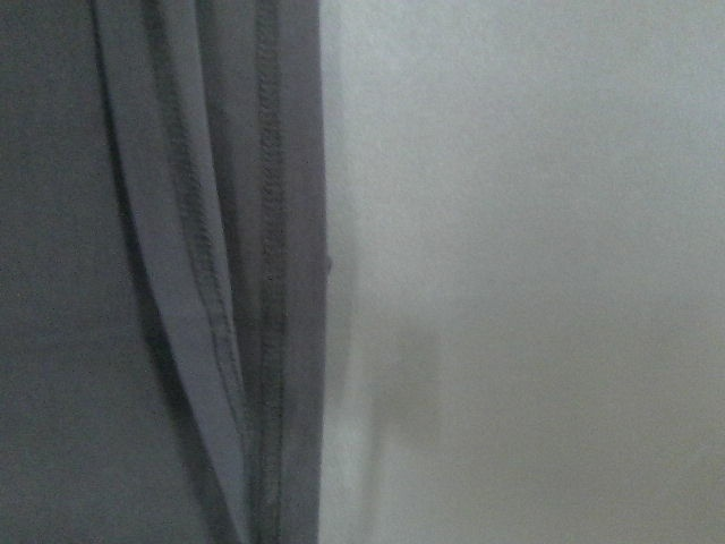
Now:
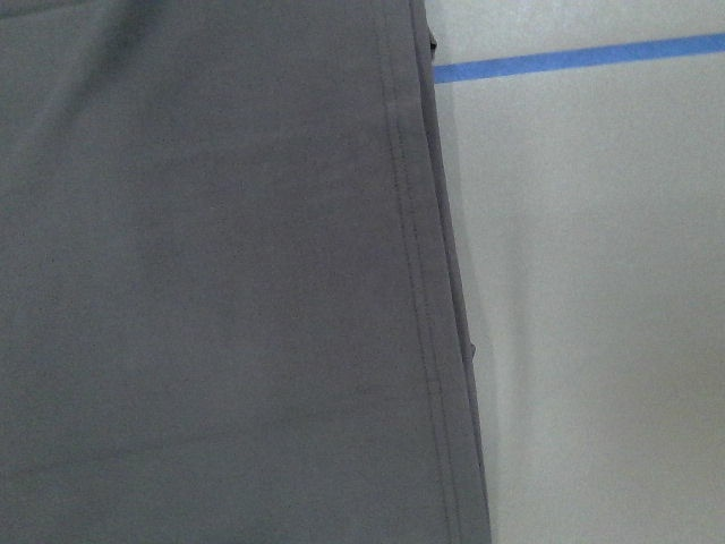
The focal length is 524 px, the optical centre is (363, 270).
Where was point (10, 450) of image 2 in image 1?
out of view
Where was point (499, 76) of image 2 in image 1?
out of view
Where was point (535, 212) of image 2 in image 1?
[432, 64]
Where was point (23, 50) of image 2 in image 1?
out of view
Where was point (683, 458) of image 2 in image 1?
[577, 417]
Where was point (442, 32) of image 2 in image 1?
out of view
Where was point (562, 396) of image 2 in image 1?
[443, 333]
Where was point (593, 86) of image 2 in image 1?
out of view
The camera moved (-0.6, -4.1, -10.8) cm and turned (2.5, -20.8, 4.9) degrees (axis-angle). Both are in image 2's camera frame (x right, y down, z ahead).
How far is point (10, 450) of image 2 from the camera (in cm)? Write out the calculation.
In image 1: out of view, so can't triangulate
Estimated depth ≈ 31.1 cm
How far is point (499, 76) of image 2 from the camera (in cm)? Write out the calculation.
In image 1: out of view, so can't triangulate
Estimated depth ≈ 28.5 cm
